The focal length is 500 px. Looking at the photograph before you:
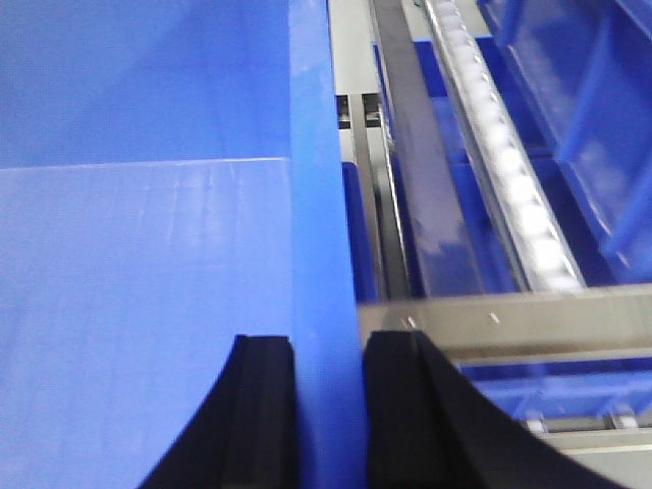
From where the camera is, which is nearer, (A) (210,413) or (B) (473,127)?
(A) (210,413)

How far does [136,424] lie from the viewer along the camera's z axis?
9.77 inches

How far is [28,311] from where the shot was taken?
28.5 cm

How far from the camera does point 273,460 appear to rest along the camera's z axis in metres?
0.075

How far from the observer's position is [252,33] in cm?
28.1

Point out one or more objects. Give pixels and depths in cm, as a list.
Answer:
- roller track [499,164]: 45.0 cm

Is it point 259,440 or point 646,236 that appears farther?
point 646,236

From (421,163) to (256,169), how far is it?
0.475 feet

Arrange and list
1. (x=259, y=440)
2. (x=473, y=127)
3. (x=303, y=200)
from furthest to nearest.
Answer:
(x=473, y=127)
(x=303, y=200)
(x=259, y=440)

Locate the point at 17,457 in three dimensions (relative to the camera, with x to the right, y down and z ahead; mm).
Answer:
(-150, 113, 249)

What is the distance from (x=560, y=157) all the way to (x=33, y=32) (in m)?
0.404

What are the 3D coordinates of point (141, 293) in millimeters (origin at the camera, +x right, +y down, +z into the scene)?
(-104, 37, 287)

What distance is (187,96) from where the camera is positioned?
289mm

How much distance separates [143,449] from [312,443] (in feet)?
0.603

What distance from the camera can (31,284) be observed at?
294 mm

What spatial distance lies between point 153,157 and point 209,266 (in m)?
0.086

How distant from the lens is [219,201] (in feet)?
1.060

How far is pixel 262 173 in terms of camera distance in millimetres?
341
